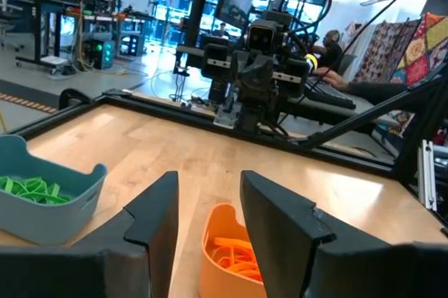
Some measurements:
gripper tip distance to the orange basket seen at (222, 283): 16.8 cm.
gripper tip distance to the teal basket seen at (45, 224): 22.0 cm.
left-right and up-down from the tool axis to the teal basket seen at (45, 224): Left 13.7 cm / down 11.3 cm.
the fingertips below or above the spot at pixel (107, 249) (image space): Above.
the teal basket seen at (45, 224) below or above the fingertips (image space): Below.
